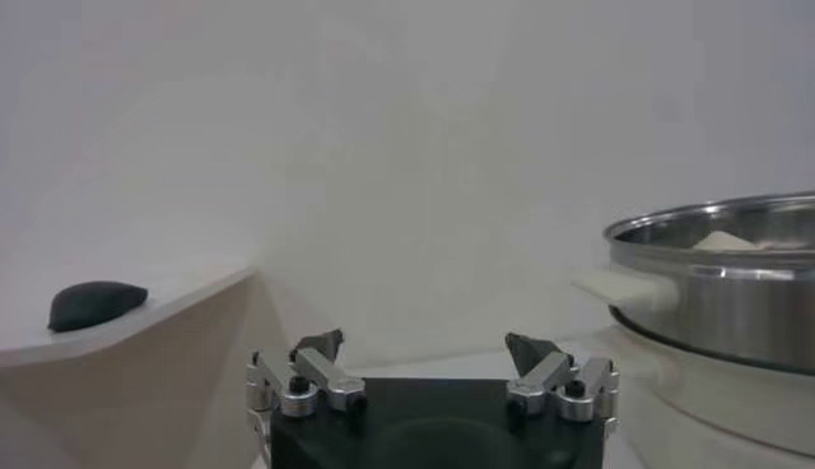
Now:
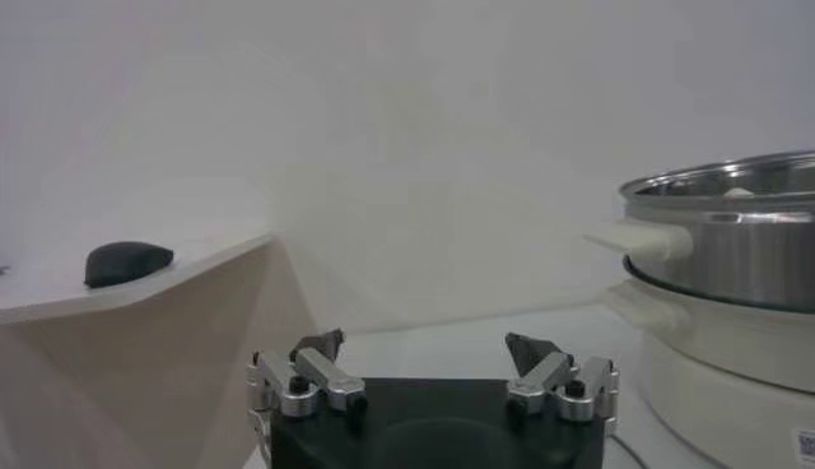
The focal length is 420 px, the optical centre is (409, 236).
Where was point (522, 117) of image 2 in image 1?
[507, 153]
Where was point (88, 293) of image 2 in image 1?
[53, 338]
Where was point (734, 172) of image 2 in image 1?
[715, 214]
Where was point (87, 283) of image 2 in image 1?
[51, 327]
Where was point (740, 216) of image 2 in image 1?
[724, 270]
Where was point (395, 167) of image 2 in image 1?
[380, 201]
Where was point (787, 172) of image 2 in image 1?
[766, 215]
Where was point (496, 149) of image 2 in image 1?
[481, 184]
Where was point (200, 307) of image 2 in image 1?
[177, 342]
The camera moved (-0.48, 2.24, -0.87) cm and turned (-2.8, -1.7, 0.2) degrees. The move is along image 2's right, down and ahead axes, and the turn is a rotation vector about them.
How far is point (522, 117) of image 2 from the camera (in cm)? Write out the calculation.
In image 1: (507, 153)
Lens distortion: small
Without the rotation = (507, 153) rotated by (2.8, 1.7, -0.2) degrees = (521, 130)
Disparity in y = 130 - 117 = 13 px
Pixels from centre = 130 - 236 = -106 px
Depth = (focal length * move down - pixels from centre * move ahead) / disparity = (420 * 2.24 - (-106) * (-0.87)) / 13 = (940.8 - 92.22) / 13 = 848.58 / 13 = 65.3 cm
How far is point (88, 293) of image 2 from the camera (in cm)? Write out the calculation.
In image 1: (53, 338)
Lens distortion: small
Without the rotation = (53, 338) rotated by (2.8, 1.7, -0.2) degrees = (78, 316)
Disparity in y = 316 - 293 = 23 px
Pixels from centre = 316 - 236 = 80 px
Depth = (focal length * move down - pixels from centre * move ahead) / disparity = (420 * 2.24 - 80 * (-0.87)) / 23 = (940.8 - (-69.6)) / 23 = 1010.4 / 23 = 43.9 cm
